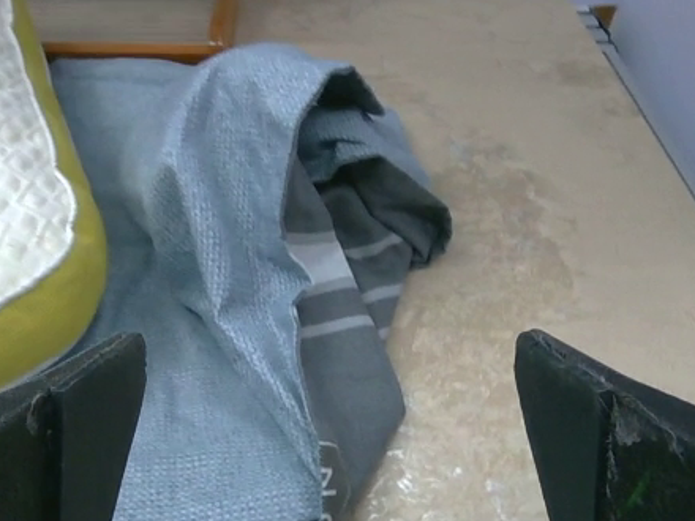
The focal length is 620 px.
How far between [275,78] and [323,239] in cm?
8.0

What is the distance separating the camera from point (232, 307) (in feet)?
0.907

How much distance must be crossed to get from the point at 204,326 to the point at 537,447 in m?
0.213

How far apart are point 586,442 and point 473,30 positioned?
0.522 metres

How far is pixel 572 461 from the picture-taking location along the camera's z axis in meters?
0.114

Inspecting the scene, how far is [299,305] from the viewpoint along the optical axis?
0.297 metres

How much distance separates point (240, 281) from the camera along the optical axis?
0.281m

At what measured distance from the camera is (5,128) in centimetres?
29.5

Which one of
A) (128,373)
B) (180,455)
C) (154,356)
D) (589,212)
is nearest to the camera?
(128,373)

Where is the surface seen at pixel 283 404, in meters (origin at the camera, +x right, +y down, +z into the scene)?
(-0.027, 0.061, 0.259)

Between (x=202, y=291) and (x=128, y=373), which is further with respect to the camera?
(x=202, y=291)

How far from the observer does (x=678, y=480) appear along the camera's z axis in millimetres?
80

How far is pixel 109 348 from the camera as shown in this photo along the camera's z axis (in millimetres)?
127

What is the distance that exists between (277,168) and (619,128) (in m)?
0.315

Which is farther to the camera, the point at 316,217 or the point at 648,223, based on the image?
the point at 648,223

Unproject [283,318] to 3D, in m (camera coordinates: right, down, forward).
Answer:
(-0.029, 0.026, 0.280)

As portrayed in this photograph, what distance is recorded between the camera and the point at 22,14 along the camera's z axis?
15.43 inches
